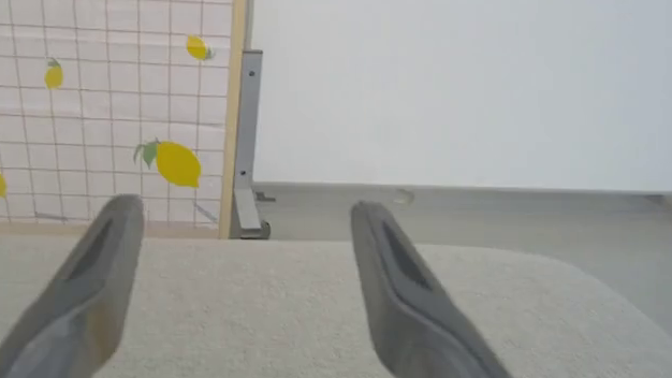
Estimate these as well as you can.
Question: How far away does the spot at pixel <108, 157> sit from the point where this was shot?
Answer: The camera is 0.9m from the spot at pixel <108, 157>.

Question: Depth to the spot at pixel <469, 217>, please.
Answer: 1.3m, roughly.

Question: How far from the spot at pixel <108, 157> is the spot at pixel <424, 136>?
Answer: Looks like 0.7m.

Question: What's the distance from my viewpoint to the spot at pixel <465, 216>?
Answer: Its depth is about 1.3m.

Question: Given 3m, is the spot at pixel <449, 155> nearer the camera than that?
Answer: Yep.

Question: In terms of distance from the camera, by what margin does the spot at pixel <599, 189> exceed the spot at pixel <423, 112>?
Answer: 0.2m.

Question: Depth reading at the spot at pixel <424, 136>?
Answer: It's roughly 1.2m from the lens.

